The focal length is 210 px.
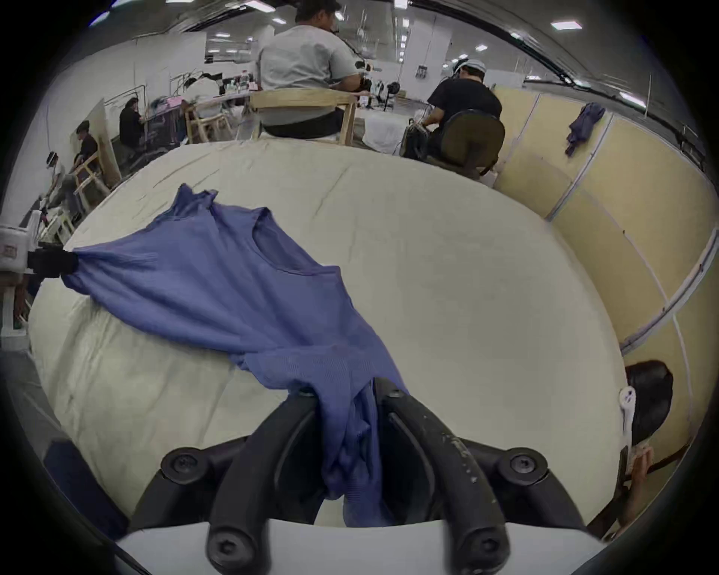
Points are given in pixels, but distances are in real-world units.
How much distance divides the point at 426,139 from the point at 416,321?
4.473ft

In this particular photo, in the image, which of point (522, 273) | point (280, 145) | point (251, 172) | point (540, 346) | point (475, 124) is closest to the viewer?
point (540, 346)

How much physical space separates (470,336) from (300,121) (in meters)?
1.104

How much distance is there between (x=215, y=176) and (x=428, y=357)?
0.680 metres

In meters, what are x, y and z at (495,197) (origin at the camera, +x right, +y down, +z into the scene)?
(0.533, -0.357, 0.677)

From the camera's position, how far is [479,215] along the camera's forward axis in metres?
0.520

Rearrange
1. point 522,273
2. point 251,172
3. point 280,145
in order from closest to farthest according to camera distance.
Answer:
point 522,273
point 251,172
point 280,145

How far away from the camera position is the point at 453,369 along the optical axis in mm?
239

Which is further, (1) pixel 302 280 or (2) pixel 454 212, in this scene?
(2) pixel 454 212

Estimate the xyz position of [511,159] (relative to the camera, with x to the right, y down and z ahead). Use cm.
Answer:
(147.5, -125.5, 146.6)

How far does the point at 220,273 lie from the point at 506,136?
2.678 m

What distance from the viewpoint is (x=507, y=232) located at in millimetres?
503

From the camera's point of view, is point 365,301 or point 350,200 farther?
point 350,200

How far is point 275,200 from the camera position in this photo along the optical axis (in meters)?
0.405

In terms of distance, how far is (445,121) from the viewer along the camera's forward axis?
97.8cm

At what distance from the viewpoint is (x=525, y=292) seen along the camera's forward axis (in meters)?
0.355

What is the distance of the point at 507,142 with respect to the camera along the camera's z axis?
1502mm

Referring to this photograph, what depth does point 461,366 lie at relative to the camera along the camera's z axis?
0.797 ft

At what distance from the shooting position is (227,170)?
0.491 m

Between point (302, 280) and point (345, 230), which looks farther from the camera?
point (345, 230)

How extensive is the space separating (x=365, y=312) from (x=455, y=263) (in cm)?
20.6

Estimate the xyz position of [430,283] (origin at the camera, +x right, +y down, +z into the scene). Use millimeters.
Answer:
(111, -7, 323)

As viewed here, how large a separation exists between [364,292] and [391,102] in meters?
6.006
